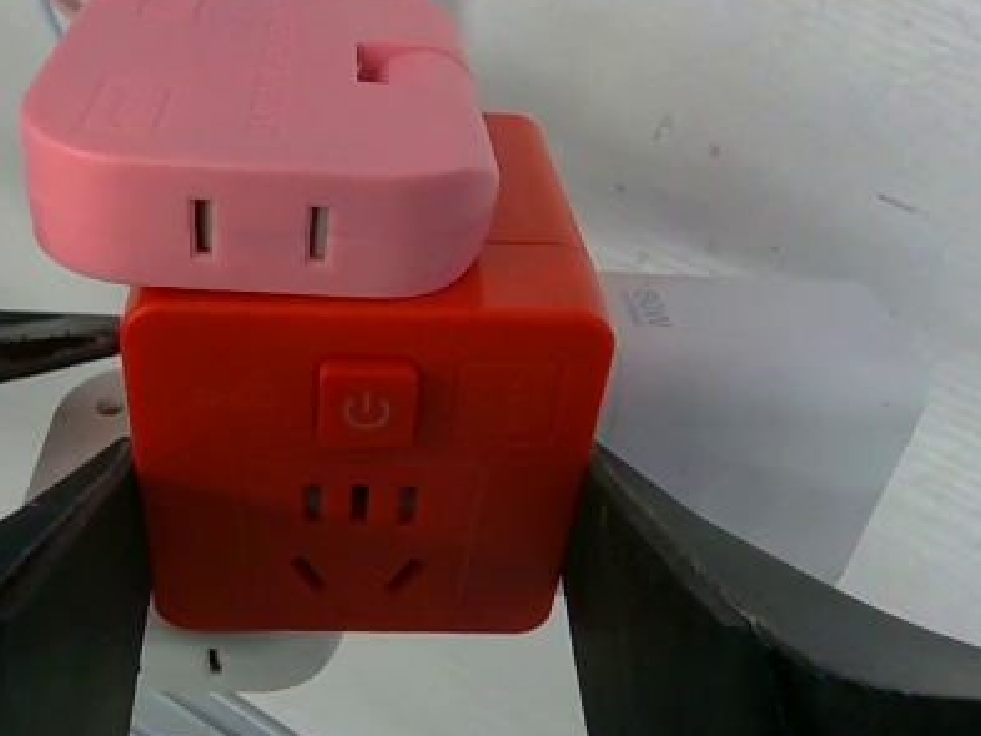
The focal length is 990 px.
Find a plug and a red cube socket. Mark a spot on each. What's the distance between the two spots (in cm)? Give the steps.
Plug: pixel (253, 138), depth ≈ 10.7 cm
Red cube socket: pixel (363, 465), depth ≈ 12.6 cm
Difference in the image plane ≈ 4.0 cm
Depth difference = 12.6 - 10.7 = 1.9 cm
Total distance = √(difference in the image plane² + depth difference²) = √(4.0² + 1.9²) = 4.4 cm
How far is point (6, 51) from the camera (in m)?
0.356
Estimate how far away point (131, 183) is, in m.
0.104
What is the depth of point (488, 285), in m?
0.118
